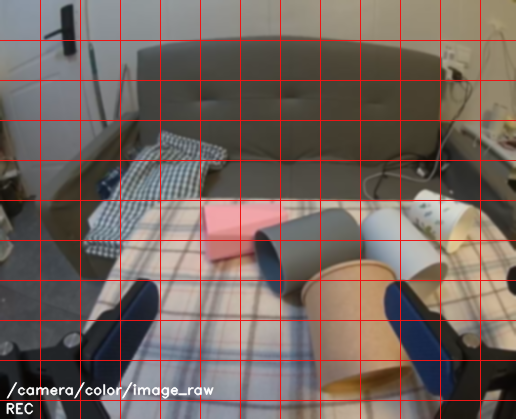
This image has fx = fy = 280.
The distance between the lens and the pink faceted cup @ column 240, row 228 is 30 cm.
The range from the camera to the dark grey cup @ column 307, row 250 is 25 cm.
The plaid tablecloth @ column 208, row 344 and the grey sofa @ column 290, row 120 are 82 cm apart.
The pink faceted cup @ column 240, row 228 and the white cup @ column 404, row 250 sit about 17 cm from each other.
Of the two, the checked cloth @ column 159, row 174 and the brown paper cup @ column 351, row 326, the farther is the checked cloth.
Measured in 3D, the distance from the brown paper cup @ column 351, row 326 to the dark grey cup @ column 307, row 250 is 10 cm.
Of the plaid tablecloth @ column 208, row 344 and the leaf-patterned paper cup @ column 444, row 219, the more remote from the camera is the leaf-patterned paper cup.
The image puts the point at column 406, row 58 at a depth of 76 cm.
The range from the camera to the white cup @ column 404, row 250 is 24 cm.
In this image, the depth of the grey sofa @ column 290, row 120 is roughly 91 cm.
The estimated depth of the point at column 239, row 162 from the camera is 96 cm.
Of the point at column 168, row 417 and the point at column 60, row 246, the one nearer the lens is the point at column 168, row 417.
